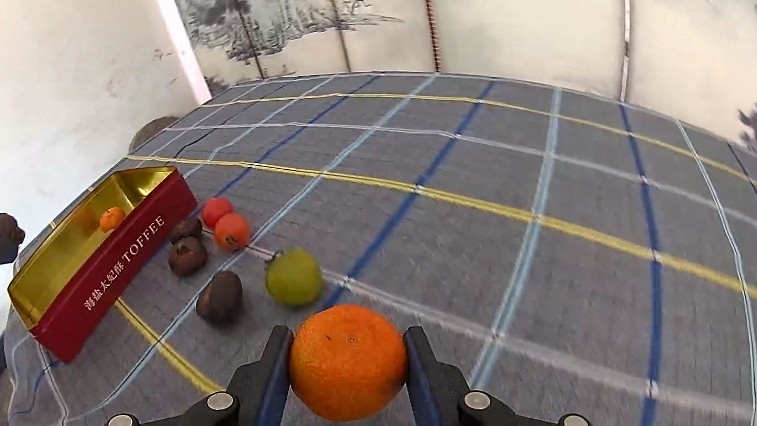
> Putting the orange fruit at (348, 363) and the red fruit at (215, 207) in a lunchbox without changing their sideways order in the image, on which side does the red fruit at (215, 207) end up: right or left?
Left
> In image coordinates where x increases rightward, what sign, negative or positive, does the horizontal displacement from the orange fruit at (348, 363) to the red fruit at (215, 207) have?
Negative
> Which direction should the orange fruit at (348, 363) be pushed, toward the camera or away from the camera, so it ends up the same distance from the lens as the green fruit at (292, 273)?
Away from the camera
